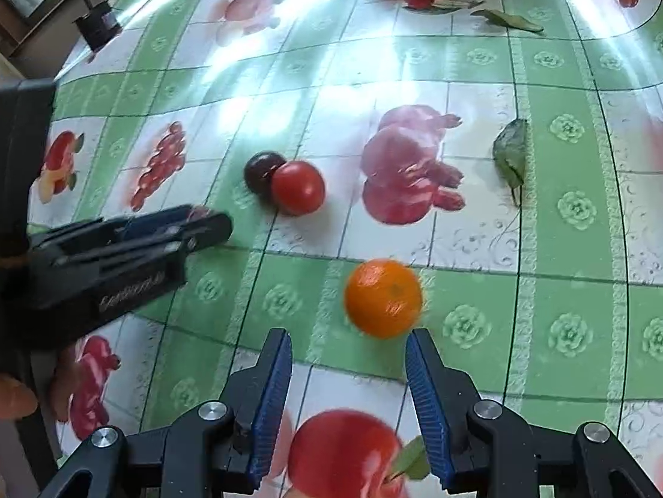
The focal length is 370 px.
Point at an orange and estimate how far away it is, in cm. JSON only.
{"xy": [384, 292], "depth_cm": 15.6}
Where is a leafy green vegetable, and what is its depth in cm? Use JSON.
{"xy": [511, 143], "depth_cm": 19.4}
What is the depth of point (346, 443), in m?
0.161
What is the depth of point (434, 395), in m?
0.086
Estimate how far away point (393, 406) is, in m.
0.162
